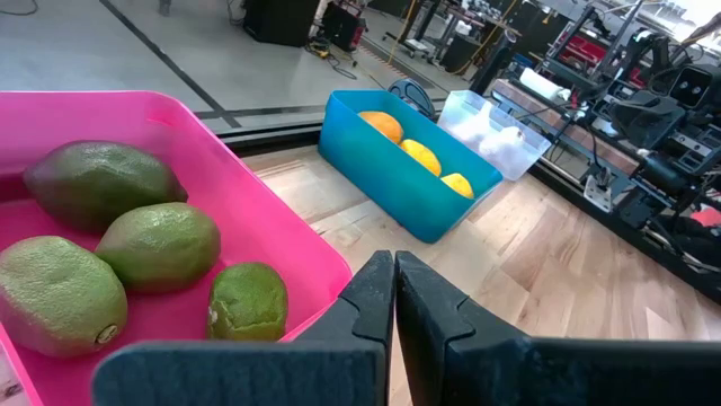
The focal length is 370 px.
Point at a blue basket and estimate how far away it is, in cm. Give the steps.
Position in the image: (419, 201)
Edge pixels: (330, 95), (467, 213)
Size in pixels = √((467 - 330)² + (213 - 95)²) = 181 px
Physical size ≈ 17.5 cm
Distance from the camera = focal length × physical size / size in pixels = 370 × 17.5 / 181 = 35.8 cm
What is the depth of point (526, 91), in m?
1.660
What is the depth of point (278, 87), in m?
2.737
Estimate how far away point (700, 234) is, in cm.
62.4
